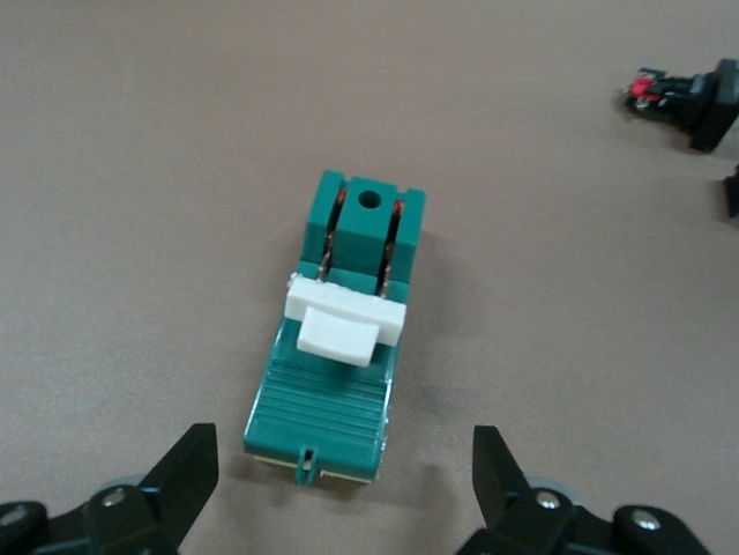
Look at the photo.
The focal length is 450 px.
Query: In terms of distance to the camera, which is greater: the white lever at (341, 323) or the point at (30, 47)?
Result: The point at (30, 47)
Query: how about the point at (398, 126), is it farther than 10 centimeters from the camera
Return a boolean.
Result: True
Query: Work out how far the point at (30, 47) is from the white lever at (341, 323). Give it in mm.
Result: 273 millimeters
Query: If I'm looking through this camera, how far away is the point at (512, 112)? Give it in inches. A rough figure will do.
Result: 11 inches
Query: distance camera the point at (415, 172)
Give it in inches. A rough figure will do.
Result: 10 inches
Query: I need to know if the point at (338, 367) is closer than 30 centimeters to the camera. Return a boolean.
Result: True
